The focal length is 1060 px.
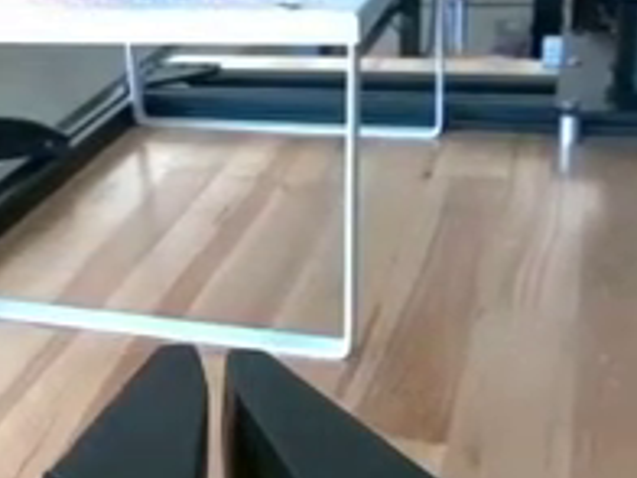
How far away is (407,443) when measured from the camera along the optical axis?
407 millimetres

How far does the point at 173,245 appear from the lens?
1.870 feet

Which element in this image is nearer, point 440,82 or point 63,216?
point 63,216

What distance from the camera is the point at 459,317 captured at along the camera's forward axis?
0.50m

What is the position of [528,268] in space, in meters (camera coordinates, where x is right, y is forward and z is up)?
(0.099, 0.541, -0.014)

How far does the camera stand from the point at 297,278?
20.97 inches

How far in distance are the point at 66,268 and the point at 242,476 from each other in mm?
472

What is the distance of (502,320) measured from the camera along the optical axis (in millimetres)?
493

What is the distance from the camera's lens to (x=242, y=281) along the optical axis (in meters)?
0.53

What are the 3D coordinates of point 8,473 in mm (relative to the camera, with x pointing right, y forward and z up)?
(-118, 387, -89)

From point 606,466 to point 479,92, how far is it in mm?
391

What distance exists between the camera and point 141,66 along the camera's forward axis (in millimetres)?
777

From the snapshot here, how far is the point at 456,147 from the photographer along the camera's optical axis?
0.70 m

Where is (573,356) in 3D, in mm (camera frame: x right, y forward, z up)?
(103, 466, -49)

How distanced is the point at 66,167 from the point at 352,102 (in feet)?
0.98

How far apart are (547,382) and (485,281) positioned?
0.09 m

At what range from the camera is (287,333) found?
0.48m

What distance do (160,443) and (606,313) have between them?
44.1 centimetres

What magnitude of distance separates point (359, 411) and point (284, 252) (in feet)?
0.50
